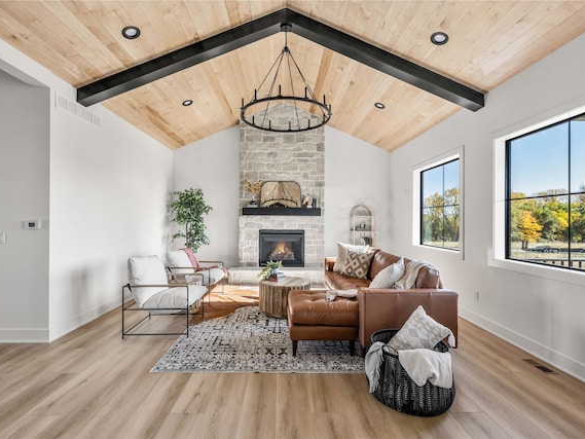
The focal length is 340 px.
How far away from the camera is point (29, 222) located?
11.2 feet

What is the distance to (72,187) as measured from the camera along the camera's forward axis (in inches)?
150

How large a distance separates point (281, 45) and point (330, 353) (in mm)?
4063

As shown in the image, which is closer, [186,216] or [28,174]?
[28,174]

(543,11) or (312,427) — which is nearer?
(312,427)

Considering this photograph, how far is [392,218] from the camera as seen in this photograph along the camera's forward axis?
7.38m

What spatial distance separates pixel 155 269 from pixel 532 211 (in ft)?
13.8

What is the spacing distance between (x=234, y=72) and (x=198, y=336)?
3732 millimetres

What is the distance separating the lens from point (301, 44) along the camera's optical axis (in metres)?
4.65

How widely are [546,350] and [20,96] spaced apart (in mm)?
5680

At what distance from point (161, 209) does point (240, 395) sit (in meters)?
5.01

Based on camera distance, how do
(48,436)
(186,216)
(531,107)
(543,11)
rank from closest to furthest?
(48,436) < (543,11) < (531,107) < (186,216)

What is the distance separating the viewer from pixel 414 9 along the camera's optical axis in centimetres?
309

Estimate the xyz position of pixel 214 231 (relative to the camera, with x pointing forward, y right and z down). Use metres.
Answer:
(7.36, -1.70, 0.27)

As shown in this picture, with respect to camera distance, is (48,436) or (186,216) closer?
(48,436)

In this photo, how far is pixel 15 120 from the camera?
3445 mm

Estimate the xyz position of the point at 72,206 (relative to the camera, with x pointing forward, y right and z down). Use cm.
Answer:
(381, -251, -15)

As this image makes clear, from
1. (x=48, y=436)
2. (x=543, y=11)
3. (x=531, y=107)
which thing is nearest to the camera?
(x=48, y=436)

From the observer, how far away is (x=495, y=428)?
6.96 ft

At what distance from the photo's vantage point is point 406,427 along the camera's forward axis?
2.12 metres

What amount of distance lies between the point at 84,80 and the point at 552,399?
5.26 metres

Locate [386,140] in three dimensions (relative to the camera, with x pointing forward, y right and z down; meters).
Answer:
(6.92, 1.88, -1.60)

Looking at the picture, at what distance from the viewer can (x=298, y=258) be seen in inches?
285
